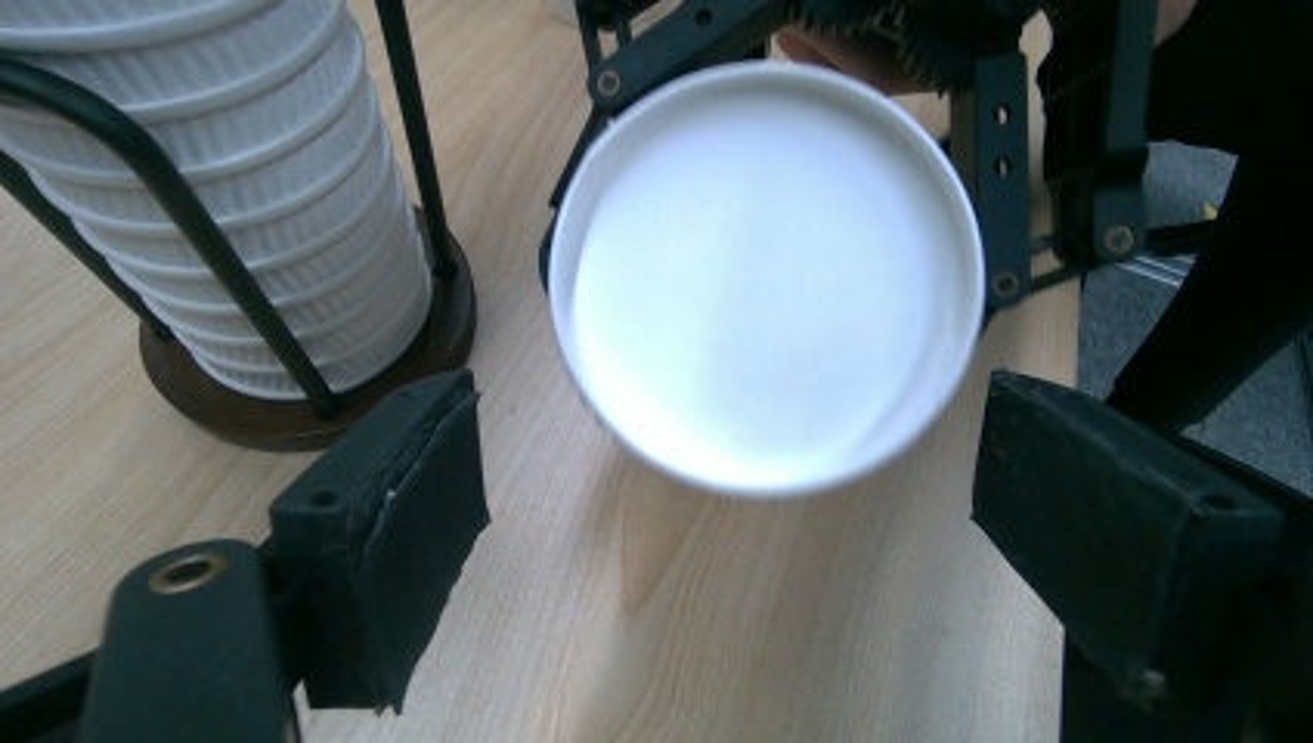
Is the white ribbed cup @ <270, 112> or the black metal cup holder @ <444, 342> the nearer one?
the white ribbed cup
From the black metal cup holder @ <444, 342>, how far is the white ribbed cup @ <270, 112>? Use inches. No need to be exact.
roughly 4 inches
